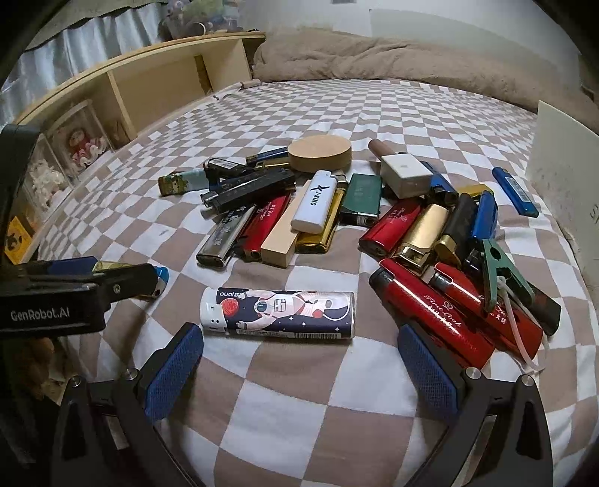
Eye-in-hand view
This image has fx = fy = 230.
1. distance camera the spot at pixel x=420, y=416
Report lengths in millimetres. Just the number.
71
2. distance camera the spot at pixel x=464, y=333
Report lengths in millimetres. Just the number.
84
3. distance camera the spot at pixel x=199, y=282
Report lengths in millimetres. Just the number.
138
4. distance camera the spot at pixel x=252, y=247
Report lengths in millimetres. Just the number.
144
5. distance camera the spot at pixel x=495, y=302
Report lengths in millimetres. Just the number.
80
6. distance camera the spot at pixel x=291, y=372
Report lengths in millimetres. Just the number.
96
